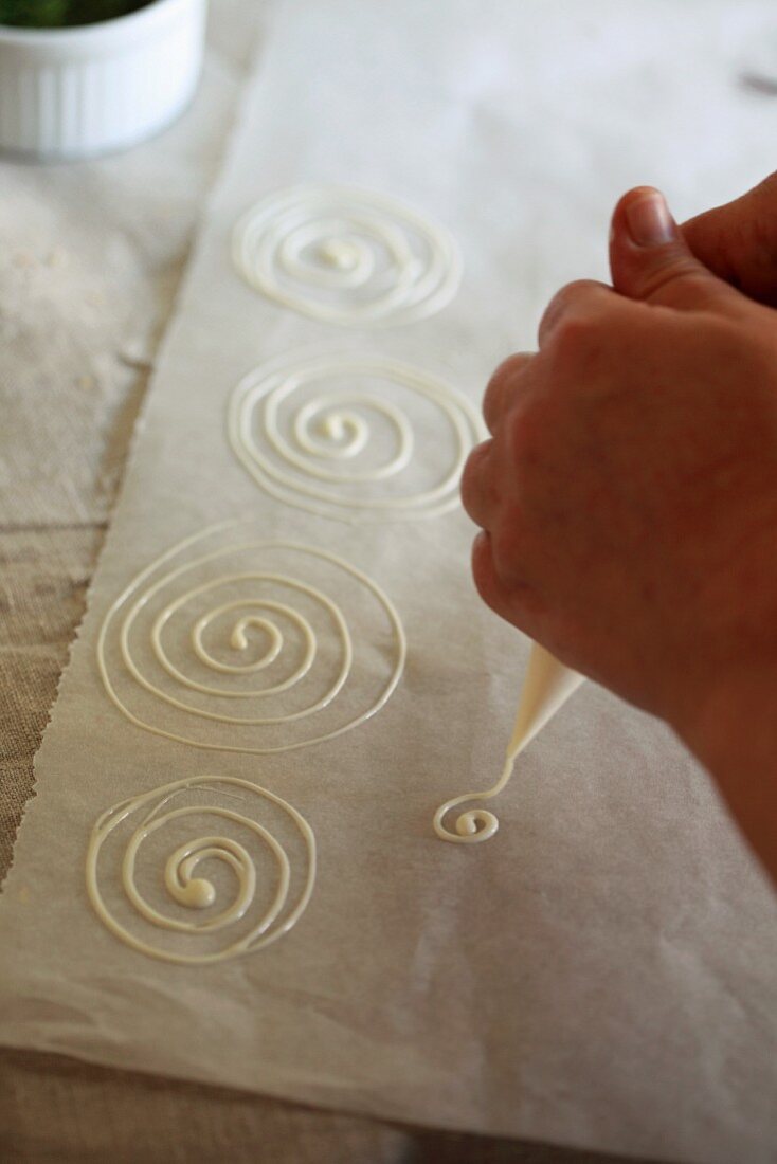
What does the white chocolate @ <236, 641> measure across? Report lengths in centimetres. Digits only. 8.5
Find the true width of the large spiral @ <251, 644>. Report lengths in centimetres. Digits only. 8.5
How far would I have to move to get from the white chocolate @ <236, 641> to the large spiral @ <251, 644> in a straight line? Report lengths in centimetres. Digits only. 0.5
